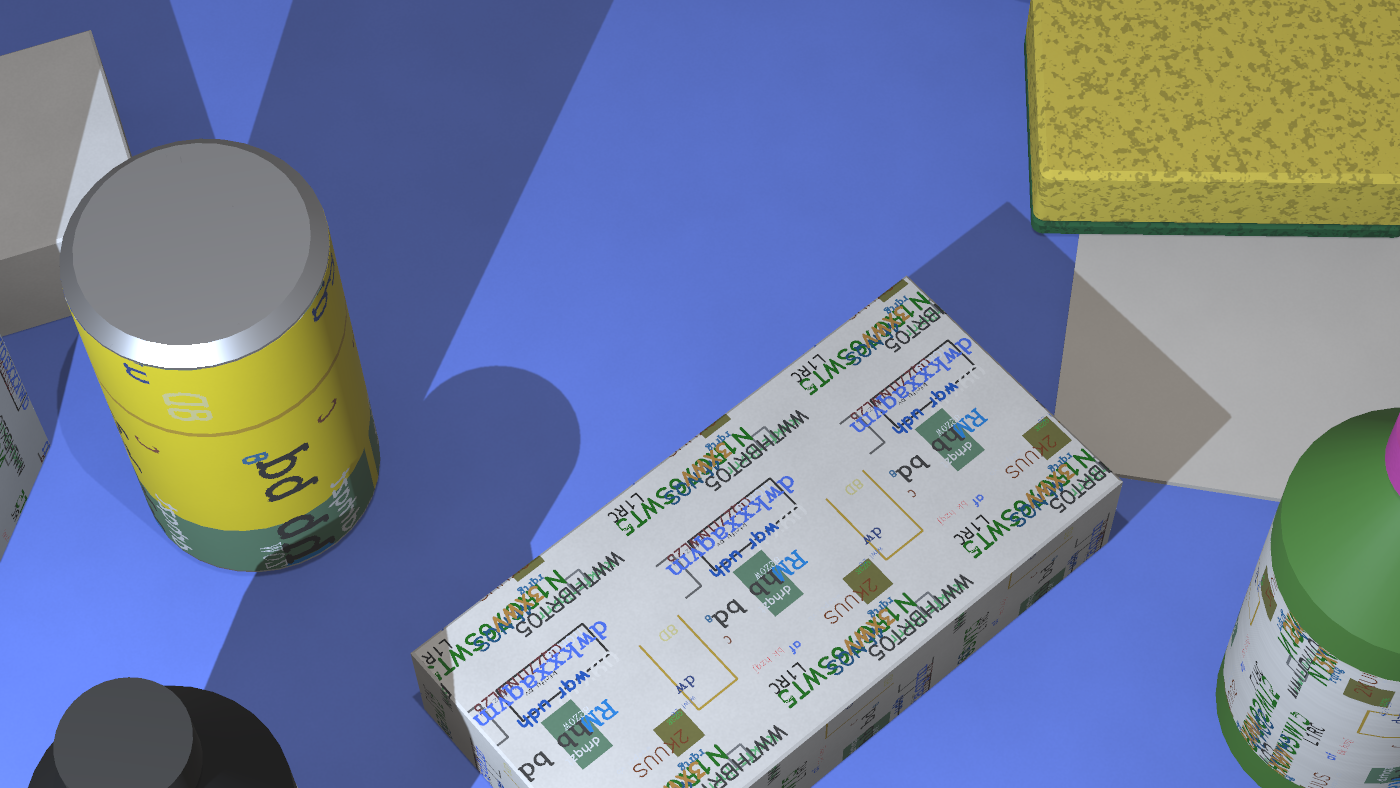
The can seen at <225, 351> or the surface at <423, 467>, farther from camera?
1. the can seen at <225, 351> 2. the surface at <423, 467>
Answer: 2.
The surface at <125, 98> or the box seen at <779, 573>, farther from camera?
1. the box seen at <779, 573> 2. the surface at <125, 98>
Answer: 2.
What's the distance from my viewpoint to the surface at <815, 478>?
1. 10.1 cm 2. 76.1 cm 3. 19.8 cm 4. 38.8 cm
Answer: 2.
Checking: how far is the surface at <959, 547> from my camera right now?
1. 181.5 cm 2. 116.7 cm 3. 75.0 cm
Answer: 3.
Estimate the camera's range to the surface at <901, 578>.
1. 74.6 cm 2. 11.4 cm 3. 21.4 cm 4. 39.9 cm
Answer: 1.
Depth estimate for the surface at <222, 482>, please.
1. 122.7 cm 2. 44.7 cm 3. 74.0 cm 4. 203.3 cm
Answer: 3.
